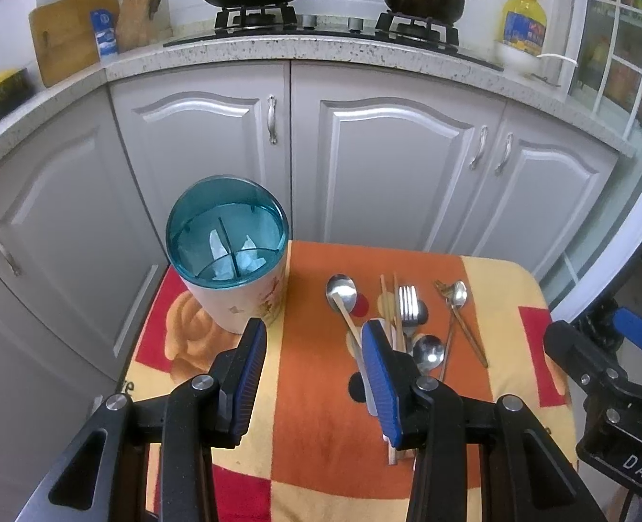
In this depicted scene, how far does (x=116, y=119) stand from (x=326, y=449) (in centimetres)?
80.4

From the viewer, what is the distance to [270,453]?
24.6 centimetres

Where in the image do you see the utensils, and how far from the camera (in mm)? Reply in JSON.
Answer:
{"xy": [405, 314], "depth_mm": 356}

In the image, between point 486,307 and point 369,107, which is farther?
point 369,107

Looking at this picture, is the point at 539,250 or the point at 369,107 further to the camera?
the point at 539,250

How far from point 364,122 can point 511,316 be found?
1.471 feet

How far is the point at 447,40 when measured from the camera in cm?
60.0

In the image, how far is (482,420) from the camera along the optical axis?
0.067 meters

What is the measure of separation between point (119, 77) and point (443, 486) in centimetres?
76.3

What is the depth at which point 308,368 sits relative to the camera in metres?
0.311

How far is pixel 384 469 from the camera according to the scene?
238 millimetres

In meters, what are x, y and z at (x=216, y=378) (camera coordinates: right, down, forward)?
(-0.032, 0.037, 0.083)

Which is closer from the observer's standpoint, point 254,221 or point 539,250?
point 254,221

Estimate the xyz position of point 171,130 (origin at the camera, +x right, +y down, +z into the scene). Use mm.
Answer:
(-345, -304, 577)

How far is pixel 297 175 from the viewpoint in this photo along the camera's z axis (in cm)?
66.1

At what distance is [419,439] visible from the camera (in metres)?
0.066

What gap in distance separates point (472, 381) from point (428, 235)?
0.522m

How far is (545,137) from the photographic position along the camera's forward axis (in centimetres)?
49.0
